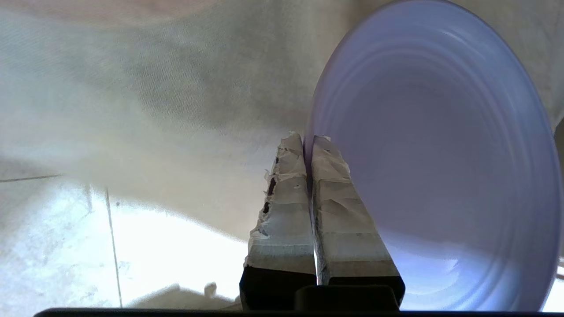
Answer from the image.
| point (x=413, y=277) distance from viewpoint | 176 mm. |
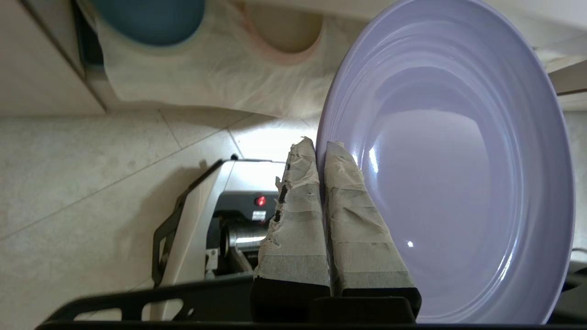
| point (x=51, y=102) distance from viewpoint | 643 mm. |
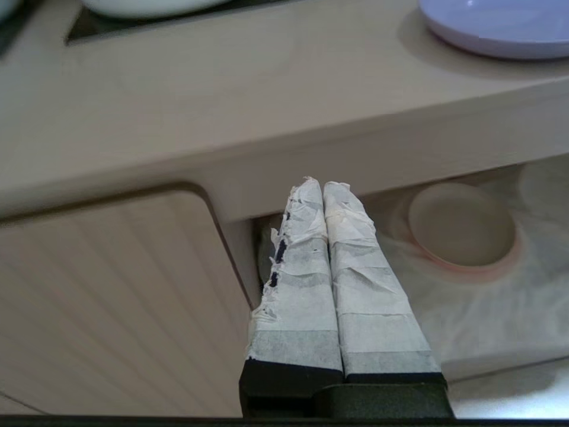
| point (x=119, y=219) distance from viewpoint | 356 mm. |
